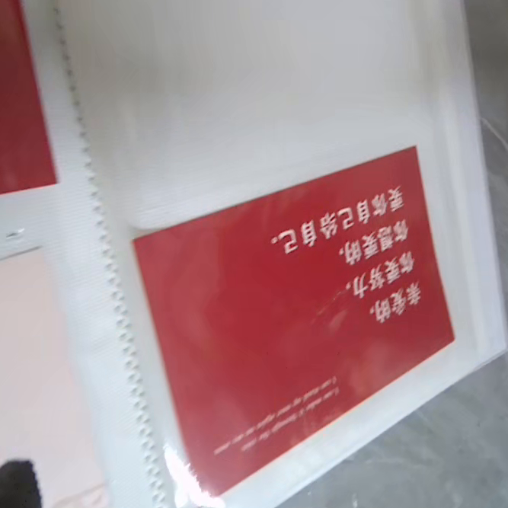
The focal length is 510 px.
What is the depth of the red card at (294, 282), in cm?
21.1
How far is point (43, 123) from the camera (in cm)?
17.0
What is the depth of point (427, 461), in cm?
27.8
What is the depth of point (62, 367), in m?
0.174
